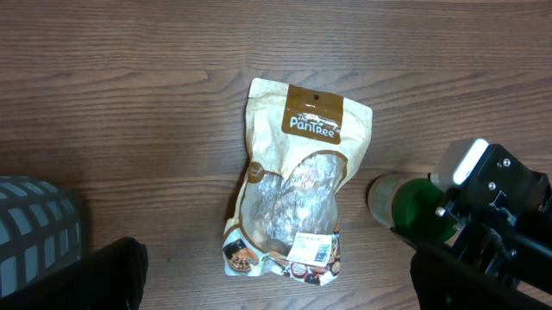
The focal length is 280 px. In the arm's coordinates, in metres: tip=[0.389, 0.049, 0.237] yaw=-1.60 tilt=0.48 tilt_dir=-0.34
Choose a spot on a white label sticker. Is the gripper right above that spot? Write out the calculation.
White label sticker: at (311, 249)
Spot straight below the gripper: (246, 185)
Gap right in the image ≈ 0.073 m
Gap up in the image ≈ -0.072 m
Image right, in the arm's axes = (cos(yaw), sin(yaw)) = (cos(-1.60), sin(-1.60)) = (-0.029, -1.000)
Image up, in the arm's axes = (-sin(yaw), cos(yaw)) = (1.000, -0.029)
Move = gap right × image right + gap up × image up = 0.073 × (-0.029, -1.000) + (-0.072) × (1.000, -0.029) = (-0.074, -0.071) m
Target = tip + move = (0.389, 0.049) + (-0.074, -0.071) = (0.315, -0.022) m
Length of the move = √((-0.074)² + (-0.071)²) = 0.103 m
Lined up (within 0.02 m)? 0.103 ≥ 0.02, so no
